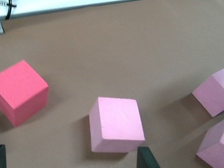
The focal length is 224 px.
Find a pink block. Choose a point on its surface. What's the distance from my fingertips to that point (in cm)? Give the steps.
Where the fingertips would meet: pixel (71, 157), depth ≈ 16.4 cm
Pink block: pixel (115, 125), depth ≈ 30.7 cm
Ahead = object depth - fingertip depth = 30.7 - 16.4 = 14.3 cm
Right of the fingertips ≈ 5.2 cm
Down from the fingertips ≈ 0.9 cm
Distance = √(ahead² + right² + down²) = √(14.3² + 5.2² + 0.9²) = 15.2 cm
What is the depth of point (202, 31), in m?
0.58
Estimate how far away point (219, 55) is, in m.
0.54
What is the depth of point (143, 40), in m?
0.51
